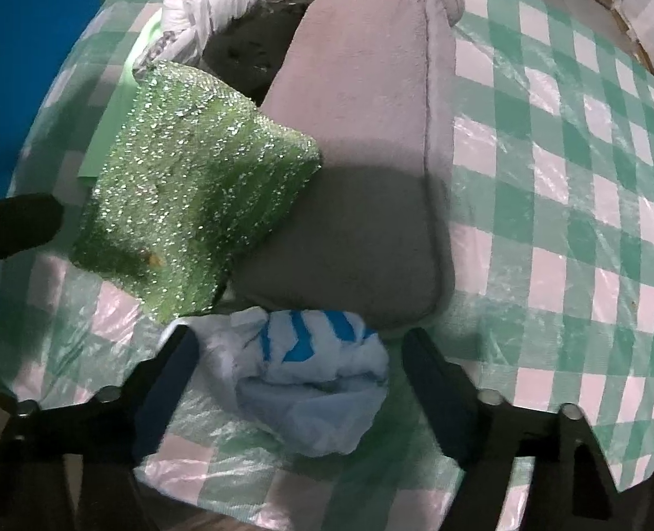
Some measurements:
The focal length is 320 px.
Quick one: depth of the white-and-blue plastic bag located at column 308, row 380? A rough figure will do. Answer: approx. 4 in
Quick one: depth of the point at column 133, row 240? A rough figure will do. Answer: approx. 4 in
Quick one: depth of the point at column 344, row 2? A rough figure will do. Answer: approx. 4 in
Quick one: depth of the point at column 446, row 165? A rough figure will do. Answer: approx. 6 in
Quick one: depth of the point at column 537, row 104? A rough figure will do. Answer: approx. 6 in
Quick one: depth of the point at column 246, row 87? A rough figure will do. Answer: approx. 5 in
